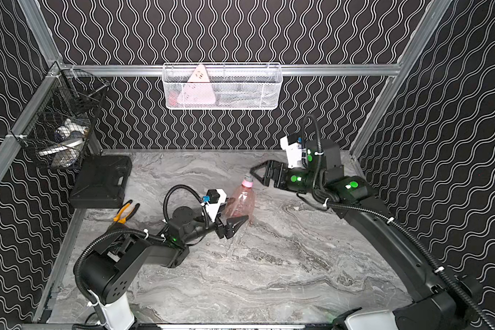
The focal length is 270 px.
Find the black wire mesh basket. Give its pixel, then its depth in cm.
(56, 134), 86.0 cm
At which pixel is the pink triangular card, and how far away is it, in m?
(198, 90), 0.899 m
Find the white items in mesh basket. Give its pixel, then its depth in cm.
(65, 151), 75.2 cm
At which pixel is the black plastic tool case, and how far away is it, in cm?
(99, 181), 105.8 cm
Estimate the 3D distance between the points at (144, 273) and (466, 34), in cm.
114.2
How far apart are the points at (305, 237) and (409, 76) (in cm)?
66.4
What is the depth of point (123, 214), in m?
1.02
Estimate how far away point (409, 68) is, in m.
0.93
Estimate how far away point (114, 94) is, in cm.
105.3
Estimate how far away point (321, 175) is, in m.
0.56
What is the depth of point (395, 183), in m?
0.98
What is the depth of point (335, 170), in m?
0.57
